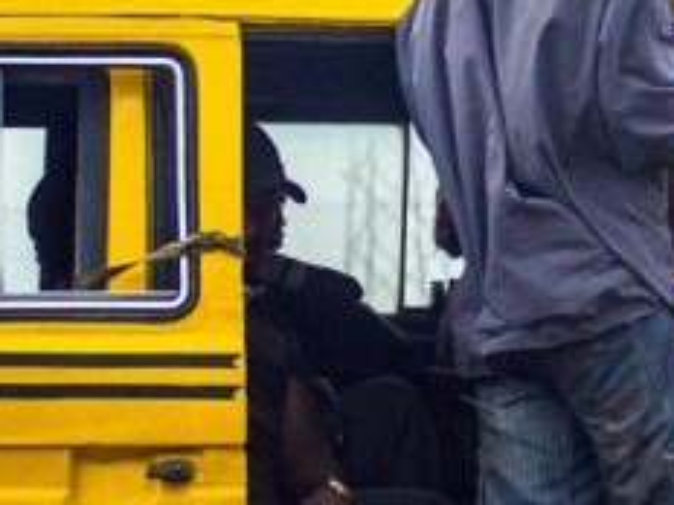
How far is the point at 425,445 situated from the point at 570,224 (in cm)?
107

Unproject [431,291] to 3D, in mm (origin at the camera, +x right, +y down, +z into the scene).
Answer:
(230, 96, 6358)

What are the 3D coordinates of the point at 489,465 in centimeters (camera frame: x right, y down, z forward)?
(29, 41, 498)

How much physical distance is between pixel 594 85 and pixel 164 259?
2.82 ft

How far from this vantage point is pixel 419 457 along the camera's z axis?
5615 millimetres

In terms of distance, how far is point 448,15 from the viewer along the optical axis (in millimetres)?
4835

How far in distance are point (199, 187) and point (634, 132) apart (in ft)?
2.75

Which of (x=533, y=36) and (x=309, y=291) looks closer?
(x=533, y=36)

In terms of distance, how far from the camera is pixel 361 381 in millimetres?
5784

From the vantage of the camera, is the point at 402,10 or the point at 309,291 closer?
the point at 402,10

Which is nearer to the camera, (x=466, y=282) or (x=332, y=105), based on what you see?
(x=466, y=282)

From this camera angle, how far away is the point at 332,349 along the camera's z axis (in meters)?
5.94

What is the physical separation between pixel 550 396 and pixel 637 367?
0.69 ft

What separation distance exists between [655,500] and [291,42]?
1.13m

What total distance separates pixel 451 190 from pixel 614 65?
44cm

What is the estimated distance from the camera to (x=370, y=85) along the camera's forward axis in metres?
5.99

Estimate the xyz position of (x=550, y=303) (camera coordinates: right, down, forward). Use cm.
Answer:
(38, 9, 468)

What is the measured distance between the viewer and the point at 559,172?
4688 mm

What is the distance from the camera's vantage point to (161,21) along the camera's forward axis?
194 inches

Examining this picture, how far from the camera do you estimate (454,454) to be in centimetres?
578

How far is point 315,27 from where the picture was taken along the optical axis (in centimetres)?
497
